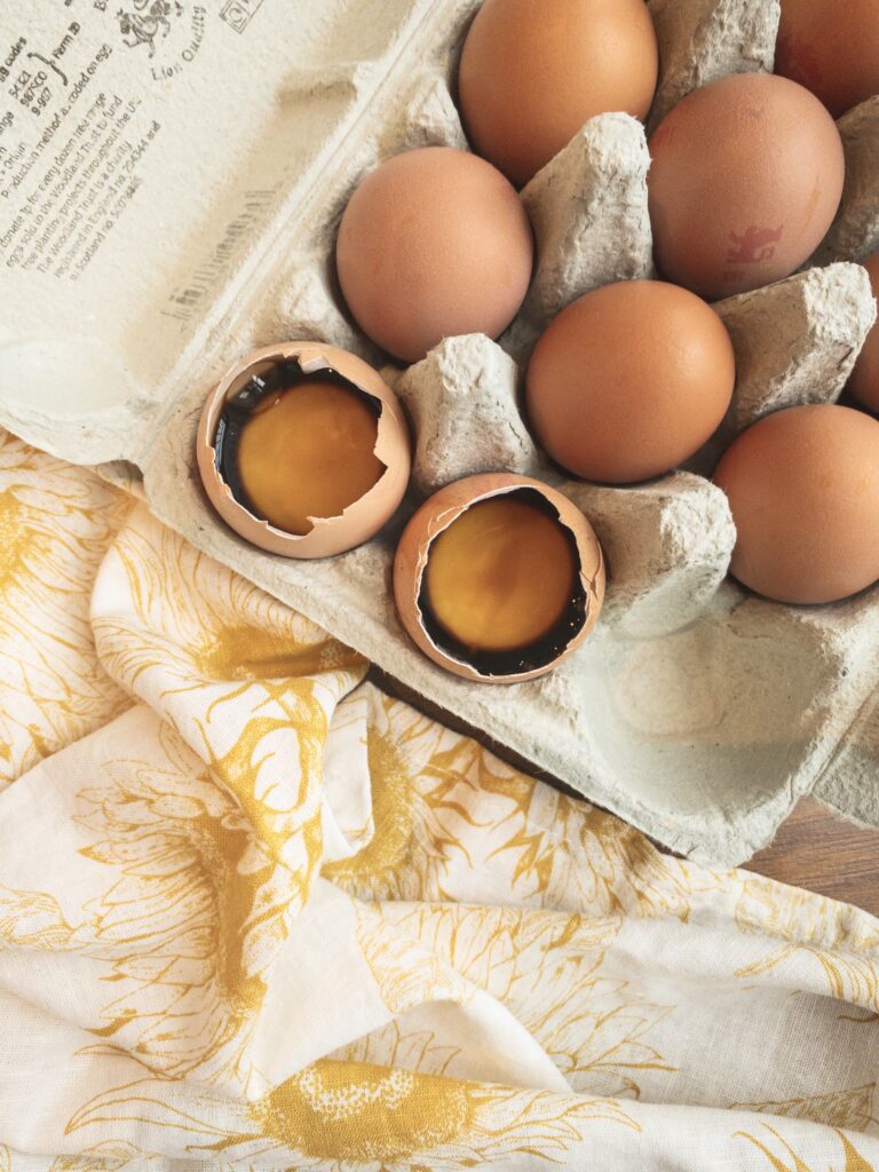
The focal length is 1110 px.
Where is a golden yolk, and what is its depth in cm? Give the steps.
Position in the image: (500, 575)
Opposite edges: (461, 642), (538, 508)
Size in pixels = sqrt((538 - 461)**2 + (642 - 508)**2) = 155 px
True size ~ 3.2 cm
Depth = focal length * true size / size in pixels = 1110 * 3.2 / 155 = 22.9 cm
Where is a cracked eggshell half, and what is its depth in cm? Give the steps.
Position in the image: (350, 515)
Opposite edges: (271, 346), (346, 549)
Size in pixels = sqrt((346 - 271)**2 + (549 - 346)**2) = 216 px
True size ~ 4.5 cm
Depth = focal length * true size / size in pixels = 1110 * 4.5 / 216 = 23.1 cm
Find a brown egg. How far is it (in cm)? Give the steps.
Position in the image: (743, 184)
Opposite edges: (694, 290), (790, 81)
Size in pixels = sqrt((790 - 694)**2 + (290 - 81)**2) = 230 px
True size ~ 4.7 cm
Depth = focal length * true size / size in pixels = 1110 * 4.7 / 230 = 22.7 cm
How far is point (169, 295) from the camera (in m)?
0.25
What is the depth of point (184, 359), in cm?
24.0
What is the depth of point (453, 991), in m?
0.25
